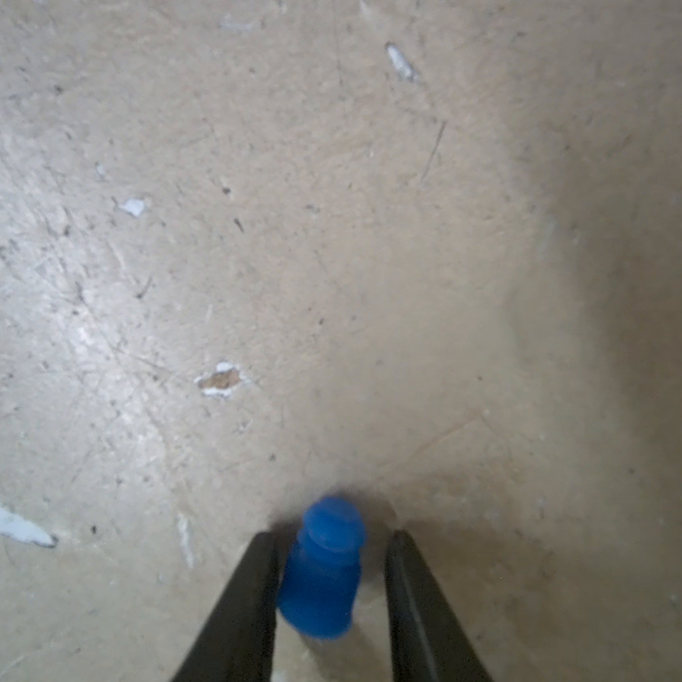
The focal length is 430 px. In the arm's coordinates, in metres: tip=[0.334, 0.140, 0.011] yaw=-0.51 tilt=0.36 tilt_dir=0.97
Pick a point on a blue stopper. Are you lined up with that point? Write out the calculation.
Blue stopper: at (322, 575)
Spot straight below the gripper: (332, 559)
Offset right in the image ≈ -0.002 m
Offset up in the image ≈ 0.002 m
Image right, in the arm's axes = (cos(yaw), sin(yaw)) = (cos(-0.51), sin(-0.51)) = (0.873, -0.488)
Image up, in the arm's axes = (-sin(yaw), cos(yaw)) = (0.488, 0.873)
Move = offset right × image right + offset up × image up = -0.002 × (0.873, -0.488) + 0.002 × (0.488, 0.873) = (-0.001, 0.003) m
Goal = tip + move = (0.334, 0.140) + (-0.001, 0.003) = (0.333, 0.143) m
Distance to move = √((-0.001)² + 0.003²) = 0.003 m
Lined up (within 0.02 m)? 0.003 < 0.02, so yes
